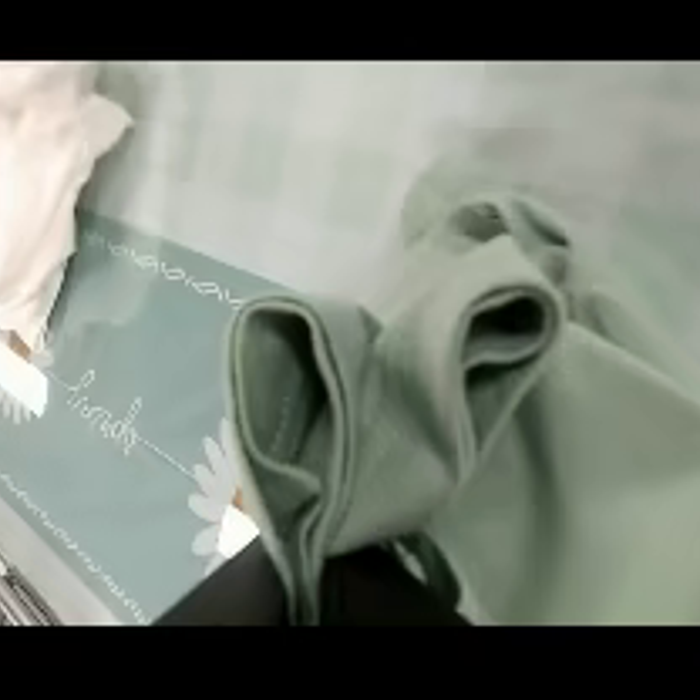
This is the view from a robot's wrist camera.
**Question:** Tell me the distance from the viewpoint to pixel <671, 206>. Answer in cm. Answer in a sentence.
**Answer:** Seen from the camera, pixel <671, 206> lies at a depth of 29.6 cm.

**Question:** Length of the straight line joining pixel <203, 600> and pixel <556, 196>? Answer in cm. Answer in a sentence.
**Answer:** The straight-line distance between pixel <203, 600> and pixel <556, 196> is 24.7 cm.

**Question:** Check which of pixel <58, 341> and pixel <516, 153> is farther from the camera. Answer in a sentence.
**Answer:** Between pixel <516, 153> and pixel <58, 341>, the one that lies farther from the camera is pixel <58, 341>.

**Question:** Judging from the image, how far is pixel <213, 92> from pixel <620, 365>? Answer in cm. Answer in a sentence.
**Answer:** A string stretched from pixel <213, 92> to pixel <620, 365> would measure 31.9 cm.

